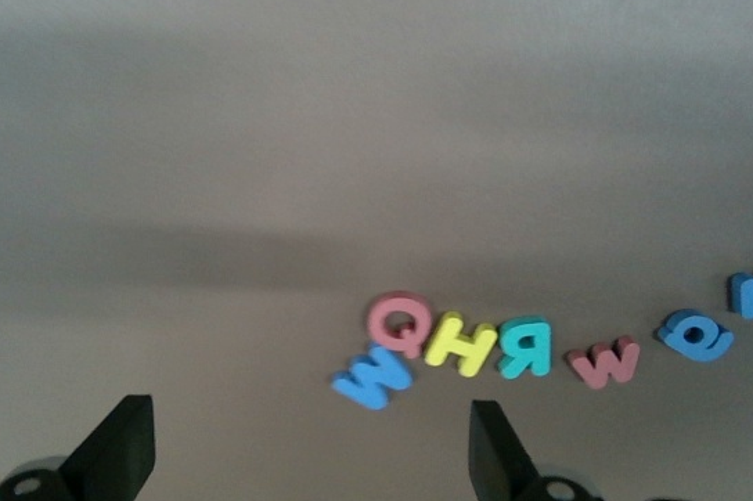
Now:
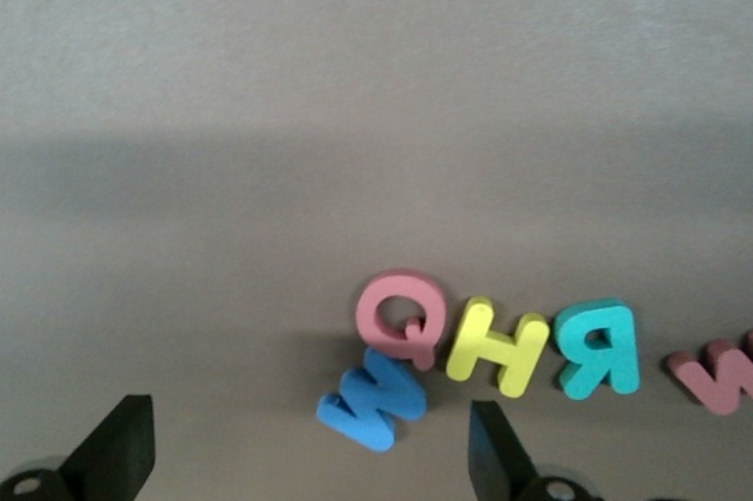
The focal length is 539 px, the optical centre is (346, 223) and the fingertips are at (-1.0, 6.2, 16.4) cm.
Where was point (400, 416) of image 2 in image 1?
[392, 387]
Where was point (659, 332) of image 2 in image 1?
[565, 336]
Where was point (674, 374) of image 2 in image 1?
[571, 363]
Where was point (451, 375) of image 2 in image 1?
[430, 362]
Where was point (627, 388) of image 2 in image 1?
[542, 372]
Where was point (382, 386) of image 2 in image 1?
[381, 368]
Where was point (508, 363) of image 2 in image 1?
[468, 355]
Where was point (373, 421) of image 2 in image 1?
[372, 390]
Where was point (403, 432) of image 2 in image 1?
[393, 397]
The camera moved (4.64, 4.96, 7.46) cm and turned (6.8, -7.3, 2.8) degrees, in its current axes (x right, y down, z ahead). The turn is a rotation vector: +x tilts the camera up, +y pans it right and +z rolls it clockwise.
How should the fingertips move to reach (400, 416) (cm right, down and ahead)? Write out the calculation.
Same point in image 1: (392, 387)
Lens distortion: small
With the camera's turn undone = (392, 387) rotated by (-6.8, 7.3, -2.8) degrees = (476, 460)
Disparity in x = 476 − 400 = 76 px
Pixels from centre = 476 − 346 = 130 px
Depth = (focal length × move right − pixels from centre × move ahead) / disparity = (539 × 4.64 − 130 × 7.46) / 76 = (2500.96 − 969.8) / 76 = 1531.16 / 76 = 20.1 cm
Right of the camera = (x − centre x) × depth / focal length = (400 − 346) × 20.1 / 539 = 2.0 cm
Down from the camera = (y − centre y) × depth / focal length = (416 − 223) × 20.1 / 539 = 7.2 cm
From the fingertips = (right, down, depth) − fingertips = (2.0, 7.2, 20.1) − (-1.0, 6.2, 16.4) = (3.0, 1.0, 3.7) cm
Between the fingers? no
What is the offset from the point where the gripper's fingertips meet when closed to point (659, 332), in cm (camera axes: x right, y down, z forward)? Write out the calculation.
Same point in image 1: (565, 336)
Lens distortion: small
With the camera's turn undone = (565, 336) rotated by (-6.8, 7.3, -2.8) degrees = (667, 401)
Disparity in y = 401 − 332 = 69 px
Pixels from centre = 401 − 223 = 178 px
Depth = (focal length × move down − pixels from centre × move ahead) / disparity = (539 × 4.96 − 178 × 7.46) / 69 = (2673.44 − 1327.88) / 69 = 1345.56 / 69 = 19.5 cm
Right of the camera ≈ 11.5 cm
Down from the camera ≈ 4.0 cm
From the fingertips = (right, down, depth) − fingertips = (11.5, 4.0, 19.5) − (-1.0, 6.2, 16.4) = (12.5, -2.2, 3.1) cm
Between the fingers? no
